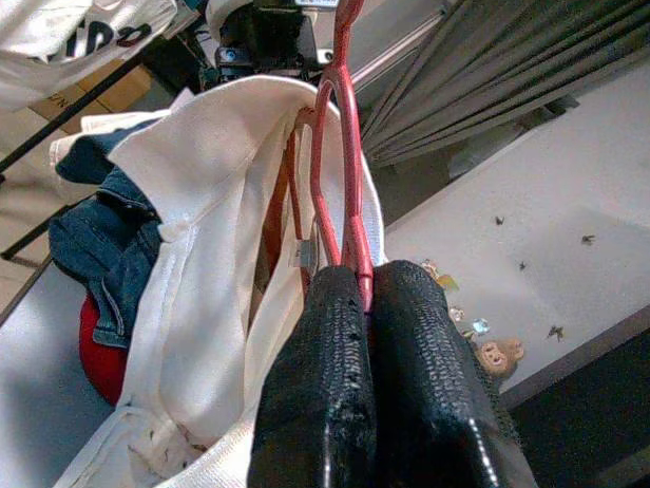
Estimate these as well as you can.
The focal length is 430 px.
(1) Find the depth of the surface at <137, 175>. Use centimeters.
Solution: 27.0 cm.
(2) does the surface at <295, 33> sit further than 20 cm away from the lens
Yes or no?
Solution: Yes.
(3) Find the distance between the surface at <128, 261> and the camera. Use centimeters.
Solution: 29.2 cm.
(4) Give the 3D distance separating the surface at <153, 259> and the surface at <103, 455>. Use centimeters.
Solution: 12.2 cm.
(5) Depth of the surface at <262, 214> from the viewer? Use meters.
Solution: 0.262 m.
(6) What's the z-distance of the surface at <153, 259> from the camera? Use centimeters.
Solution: 29.6 cm.
